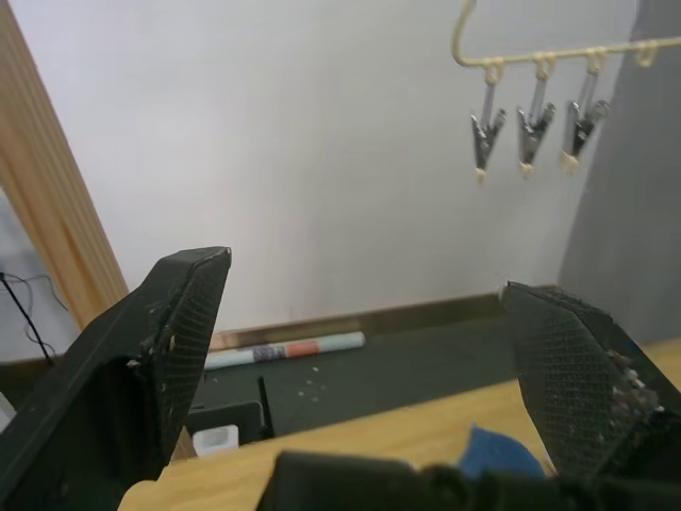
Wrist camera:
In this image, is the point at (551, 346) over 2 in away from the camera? Yes.
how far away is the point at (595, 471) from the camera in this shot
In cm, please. 6.8 cm.
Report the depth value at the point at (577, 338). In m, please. 0.075 m.
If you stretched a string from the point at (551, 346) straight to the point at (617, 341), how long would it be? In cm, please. 1.3 cm.
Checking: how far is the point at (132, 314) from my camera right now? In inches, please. 2.6 in.
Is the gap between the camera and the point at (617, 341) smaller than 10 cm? Yes.
